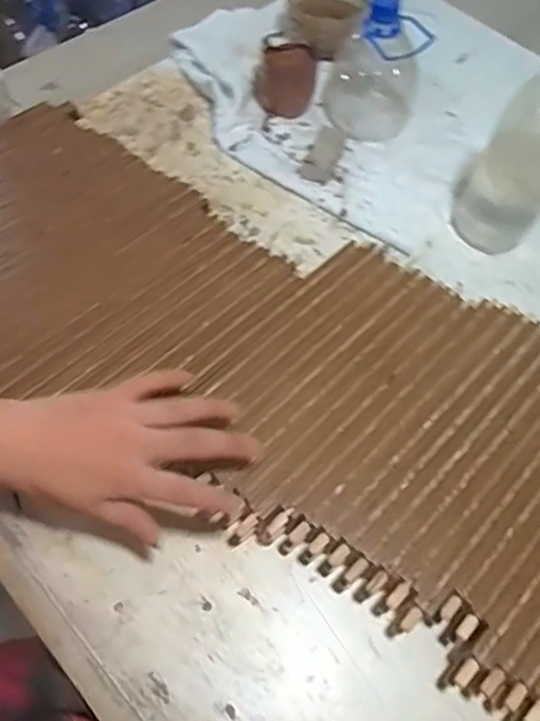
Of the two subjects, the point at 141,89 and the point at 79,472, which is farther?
the point at 141,89

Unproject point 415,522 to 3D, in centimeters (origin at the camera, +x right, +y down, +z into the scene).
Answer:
(10.3, 11.5, 42.3)

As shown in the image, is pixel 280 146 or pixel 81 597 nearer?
pixel 81 597

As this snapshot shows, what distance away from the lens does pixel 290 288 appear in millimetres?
514

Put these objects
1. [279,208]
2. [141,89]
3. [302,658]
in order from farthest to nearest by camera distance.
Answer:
[141,89], [279,208], [302,658]

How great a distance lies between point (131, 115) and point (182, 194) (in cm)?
19.5

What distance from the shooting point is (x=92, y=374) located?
46.6 cm

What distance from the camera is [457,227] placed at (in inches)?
24.75

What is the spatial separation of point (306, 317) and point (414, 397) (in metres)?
0.11

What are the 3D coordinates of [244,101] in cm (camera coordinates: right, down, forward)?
(-3.0, -29.9, 68.1)

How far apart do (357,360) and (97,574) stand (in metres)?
0.26

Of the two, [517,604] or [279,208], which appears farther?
[279,208]

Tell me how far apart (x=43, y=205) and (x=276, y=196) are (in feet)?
0.77

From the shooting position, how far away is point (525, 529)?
42.5 cm

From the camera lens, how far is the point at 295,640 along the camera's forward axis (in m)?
0.42

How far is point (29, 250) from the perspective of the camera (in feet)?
1.70

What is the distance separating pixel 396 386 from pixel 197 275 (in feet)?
0.64

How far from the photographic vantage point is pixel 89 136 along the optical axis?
59.2cm

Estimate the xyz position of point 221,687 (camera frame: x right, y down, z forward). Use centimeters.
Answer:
(-3.3, 22.2, 40.6)

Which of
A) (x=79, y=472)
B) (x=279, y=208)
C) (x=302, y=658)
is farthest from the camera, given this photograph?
(x=279, y=208)

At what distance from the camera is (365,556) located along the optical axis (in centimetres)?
41.3

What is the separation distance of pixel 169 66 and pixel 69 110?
17.3 centimetres

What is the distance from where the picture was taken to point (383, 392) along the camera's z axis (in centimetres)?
47.2
